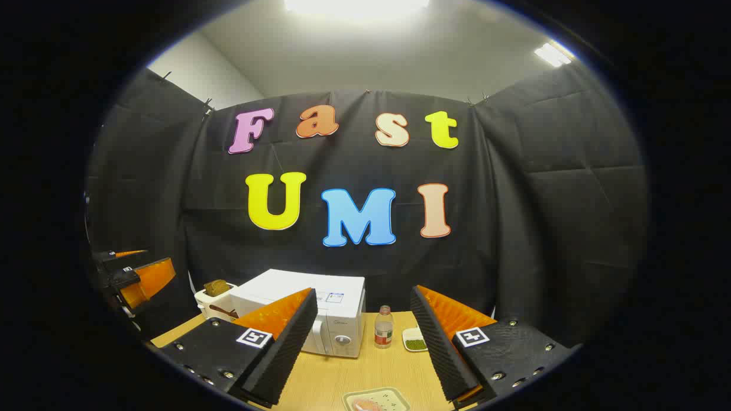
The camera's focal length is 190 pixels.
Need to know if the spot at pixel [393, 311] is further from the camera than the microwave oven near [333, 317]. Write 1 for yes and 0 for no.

1

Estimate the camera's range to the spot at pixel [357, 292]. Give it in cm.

51.4 centimetres.

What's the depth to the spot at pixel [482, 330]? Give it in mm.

61 millimetres.

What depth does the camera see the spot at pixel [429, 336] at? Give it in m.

0.086 metres.

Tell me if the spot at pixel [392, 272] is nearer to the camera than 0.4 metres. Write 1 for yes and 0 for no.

0

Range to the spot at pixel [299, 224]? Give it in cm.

86.1 centimetres.

